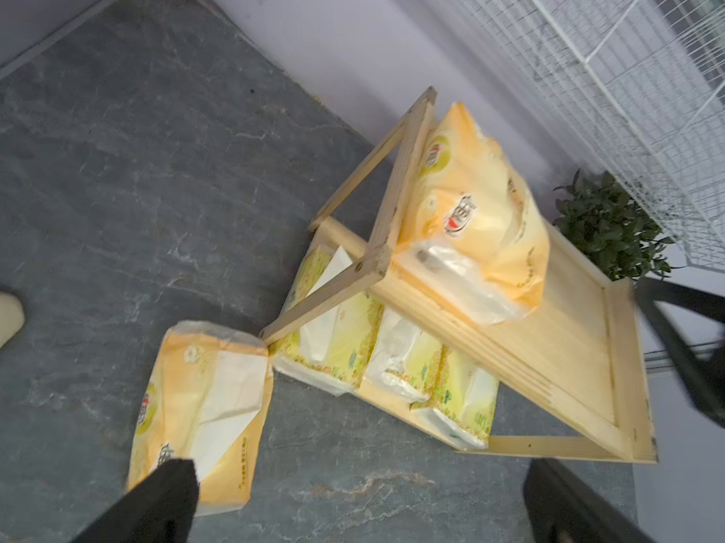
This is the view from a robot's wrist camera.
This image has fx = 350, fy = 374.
> Edge to edge, how wide is the orange-yellow tissue pack at 473,237 (mm)? Just the number.
108
